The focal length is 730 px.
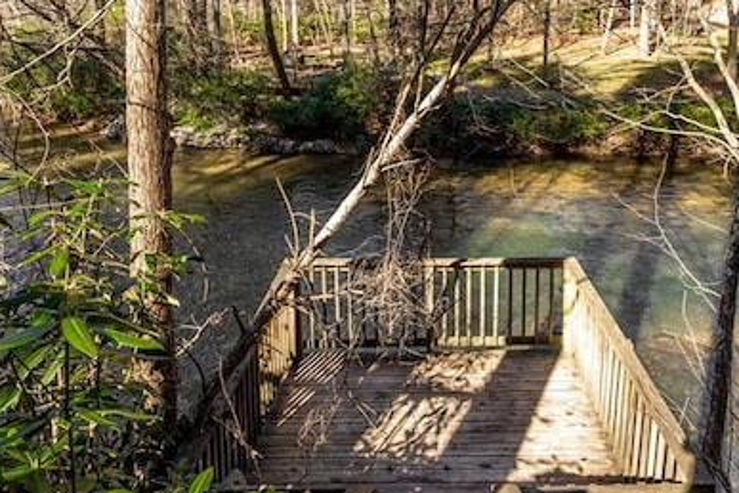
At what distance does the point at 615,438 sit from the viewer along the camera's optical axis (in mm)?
5053

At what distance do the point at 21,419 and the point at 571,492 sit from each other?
237cm

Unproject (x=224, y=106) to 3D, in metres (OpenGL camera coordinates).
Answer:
(-3.61, 3.53, -18.45)

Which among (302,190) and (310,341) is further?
(302,190)

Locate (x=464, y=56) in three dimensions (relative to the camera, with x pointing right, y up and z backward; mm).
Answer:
(610, 1210, -4556)

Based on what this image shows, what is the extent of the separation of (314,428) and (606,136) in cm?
1381

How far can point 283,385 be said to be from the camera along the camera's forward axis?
6270 mm

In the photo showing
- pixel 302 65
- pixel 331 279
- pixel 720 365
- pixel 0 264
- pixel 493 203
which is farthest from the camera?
pixel 302 65

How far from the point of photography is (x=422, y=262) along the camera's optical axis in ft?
22.1

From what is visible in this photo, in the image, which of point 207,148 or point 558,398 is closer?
point 558,398

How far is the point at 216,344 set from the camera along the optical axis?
29.4ft

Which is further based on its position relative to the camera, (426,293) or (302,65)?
(302,65)

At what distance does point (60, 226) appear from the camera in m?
2.51

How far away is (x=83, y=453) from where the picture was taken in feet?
7.59

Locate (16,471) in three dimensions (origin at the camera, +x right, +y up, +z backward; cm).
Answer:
(-76, -48, -165)

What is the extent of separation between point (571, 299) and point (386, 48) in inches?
535

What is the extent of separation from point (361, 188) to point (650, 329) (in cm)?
564

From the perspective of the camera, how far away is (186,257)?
337cm

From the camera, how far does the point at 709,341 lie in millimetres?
8514

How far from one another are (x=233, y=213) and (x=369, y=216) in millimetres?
2510

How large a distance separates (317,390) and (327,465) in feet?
3.55

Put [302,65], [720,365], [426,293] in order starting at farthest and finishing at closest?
[302,65] > [426,293] > [720,365]

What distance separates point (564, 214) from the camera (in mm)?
13158
